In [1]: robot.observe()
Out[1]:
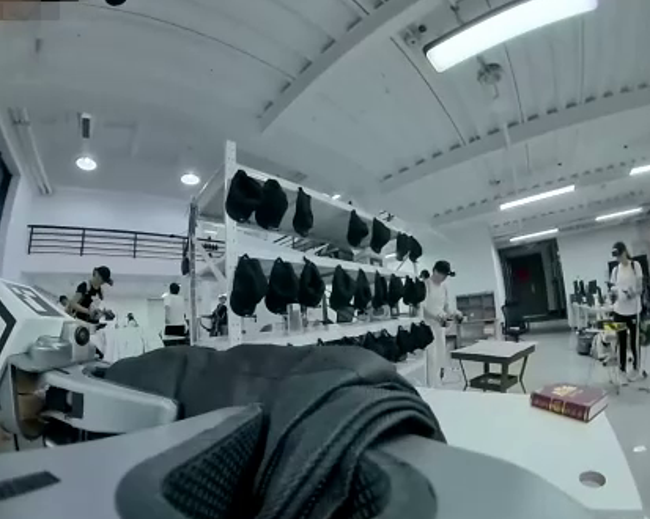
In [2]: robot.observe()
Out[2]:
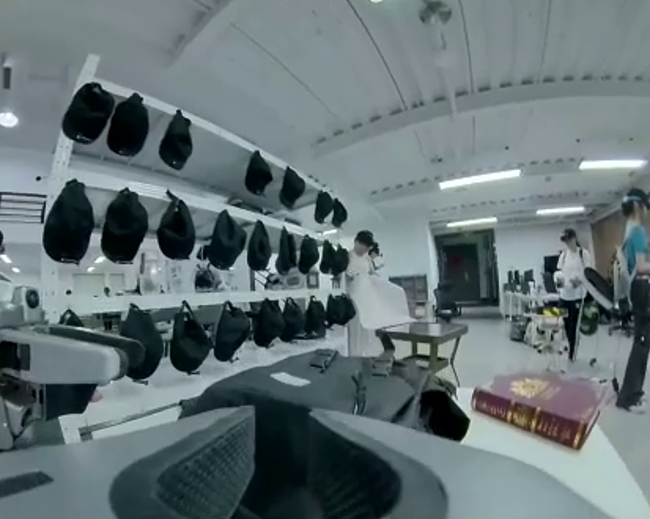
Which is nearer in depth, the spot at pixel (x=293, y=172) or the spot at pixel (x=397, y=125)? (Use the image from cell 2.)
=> The spot at pixel (x=293, y=172)
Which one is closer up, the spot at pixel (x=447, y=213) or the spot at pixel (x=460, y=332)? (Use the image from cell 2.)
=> The spot at pixel (x=460, y=332)
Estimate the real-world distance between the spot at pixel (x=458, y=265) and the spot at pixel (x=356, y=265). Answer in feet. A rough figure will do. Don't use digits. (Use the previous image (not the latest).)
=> Fifteen feet
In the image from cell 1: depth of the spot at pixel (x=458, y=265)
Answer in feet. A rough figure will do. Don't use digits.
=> Seventeen feet
